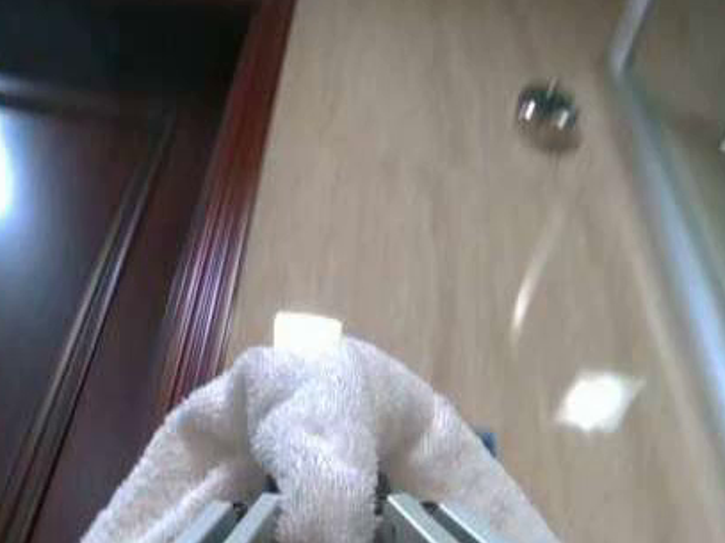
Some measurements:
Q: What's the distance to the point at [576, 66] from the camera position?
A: 98.9 cm
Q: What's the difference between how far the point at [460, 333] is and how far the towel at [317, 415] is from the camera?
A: 44.5 cm
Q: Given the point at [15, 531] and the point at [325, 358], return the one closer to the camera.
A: the point at [325, 358]
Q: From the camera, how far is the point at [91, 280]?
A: 75.1 cm
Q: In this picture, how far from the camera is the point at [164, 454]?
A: 22.3 cm
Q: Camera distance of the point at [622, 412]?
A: 63.3 cm
